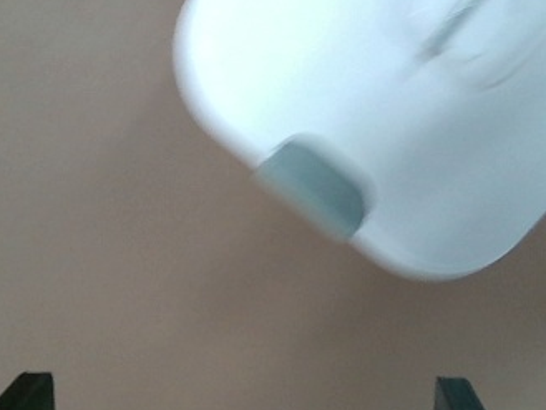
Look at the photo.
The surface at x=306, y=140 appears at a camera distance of 36.0 cm.
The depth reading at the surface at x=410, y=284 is 54.9 cm.
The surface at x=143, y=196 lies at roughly 50.8 cm from the camera.
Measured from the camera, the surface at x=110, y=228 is 51.3 cm away.
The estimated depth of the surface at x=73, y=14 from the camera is 46.5 cm.
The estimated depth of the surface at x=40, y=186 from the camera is 49.9 cm.
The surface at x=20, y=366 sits 53.9 cm from the camera.
